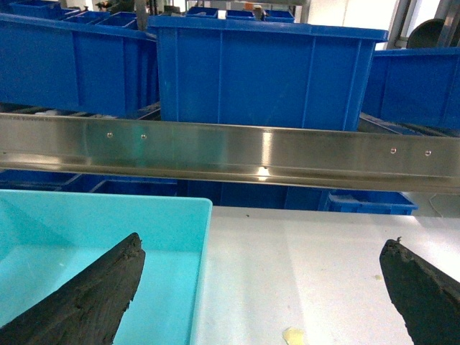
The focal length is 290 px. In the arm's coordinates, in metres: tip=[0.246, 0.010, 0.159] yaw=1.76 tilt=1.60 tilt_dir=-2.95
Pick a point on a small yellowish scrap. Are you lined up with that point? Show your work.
Small yellowish scrap: at (294, 335)
Spot straight below the gripper: below the picture
Error right in the picture ~ 0.072 m
Error up in the picture ~ 0.140 m
Picture right, in the arm's axes = (cos(yaw), sin(yaw)) = (cos(1.76), sin(1.76)) = (-0.188, 0.982)
Picture up, in the arm's axes = (-sin(yaw), cos(yaw)) = (-0.982, -0.188)
Move = error right * picture right + error up * picture up = 0.072 * (-0.188, 0.982) + 0.140 * (-0.982, -0.188) = (-0.151, 0.044) m
Target = tip + move = (0.246, 0.010) + (-0.151, 0.044) = (0.095, 0.054) m
Distance to move = sqrt((-0.151)**2 + 0.044**2) = 0.157 m
Lined up (within 0.02 m)? 0.157 >= 0.02, so no
